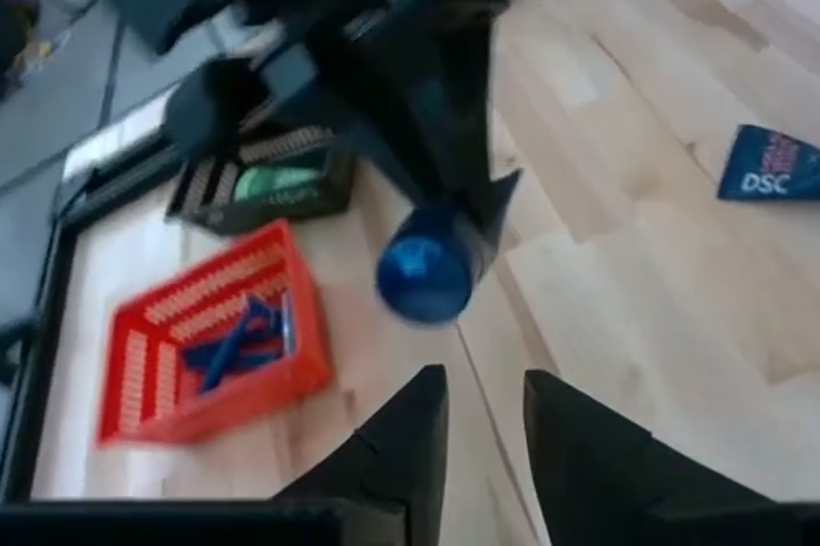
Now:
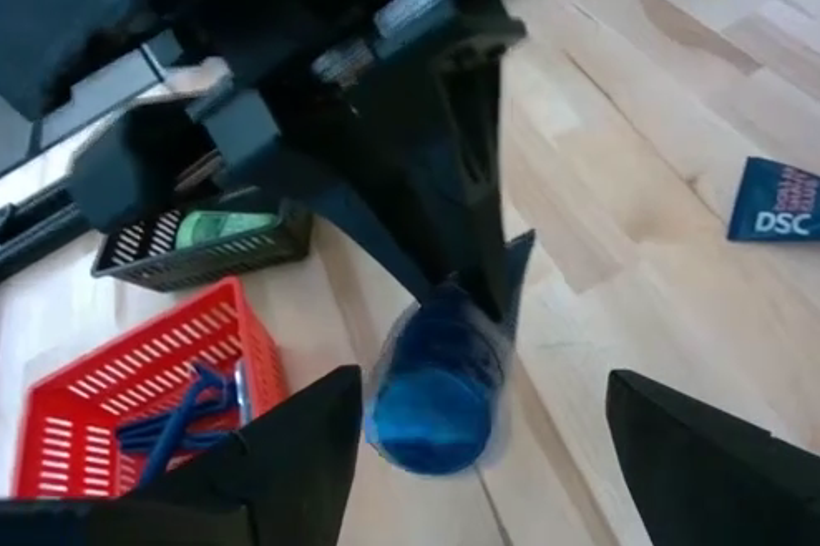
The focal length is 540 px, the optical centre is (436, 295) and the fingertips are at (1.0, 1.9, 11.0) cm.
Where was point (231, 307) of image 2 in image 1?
[281, 247]
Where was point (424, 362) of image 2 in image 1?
[419, 235]
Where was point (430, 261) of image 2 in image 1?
[428, 181]
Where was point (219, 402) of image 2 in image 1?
[267, 329]
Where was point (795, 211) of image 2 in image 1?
[778, 172]
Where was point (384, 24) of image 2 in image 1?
out of view
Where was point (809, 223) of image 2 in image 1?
[788, 183]
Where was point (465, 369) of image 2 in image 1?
[449, 245]
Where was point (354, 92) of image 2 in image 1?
[373, 44]
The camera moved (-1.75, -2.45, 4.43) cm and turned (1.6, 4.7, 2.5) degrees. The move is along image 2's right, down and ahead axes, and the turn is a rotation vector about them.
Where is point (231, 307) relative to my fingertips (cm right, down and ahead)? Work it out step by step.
Match in image 1: (281, 247)
Lens distortion: small
With the camera's turn undone = (281, 247) rotated by (-1.6, -4.7, -2.5) degrees = (230, 269)
Disparity in y = 269 - 307 = -38 px
Pixels from centre = 269 - 295 = -26 px
Depth = (focal length * move down - pixels from centre * move ahead) / disparity = (540 * (-2.45) - (-26) * 4.43) / (-38) = (-1323 - (-115.18)) / (-38) = -1207.82 / (-38) = 31.8 cm
Right of the camera = (x - centre x) * depth / focal length = (231 - 436) * 31.8 / 540 = -12.1 cm
Down from the camera = (y - centre y) * depth / focal length = (307 - 295) * 31.8 / 540 = 0.7 cm
Offset = (right, down, depth) - fingertips = (-12.1, 0.7, 31.8) - (1.0, 1.9, 11.0) = (-13.1, -1.2, 20.8) cm
Between the fingers? no
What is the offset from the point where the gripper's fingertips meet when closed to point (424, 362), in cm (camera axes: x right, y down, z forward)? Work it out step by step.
Match in image 1: (419, 235)
Lens distortion: small
With the camera's turn undone = (419, 235) rotated by (-1.6, -4.7, -2.5) degrees = (372, 252)
Disparity in y = 252 - 362 = -110 px
Pixels from centre = 252 - 295 = -43 px
Depth = (focal length * move down - pixels from centre * move ahead) / disparity = (540 * (-2.45) - (-43) * 4.43) / (-110) = (-1323 - (-190.49)) / (-110) = -1132.51 / (-110) = 10.3 cm
Right of the camera = (x - centre x) * depth / focal length = (424 - 436) * 10.3 / 540 = -0.2 cm
Down from the camera = (y - centre y) * depth / focal length = (362 - 295) * 10.3 / 540 = 1.3 cm
Offset = (right, down, depth) - fingertips = (-0.2, 1.3, 10.3) - (1.0, 1.9, 11.0) = (-1.2, -0.6, -0.7) cm
Between the fingers? yes
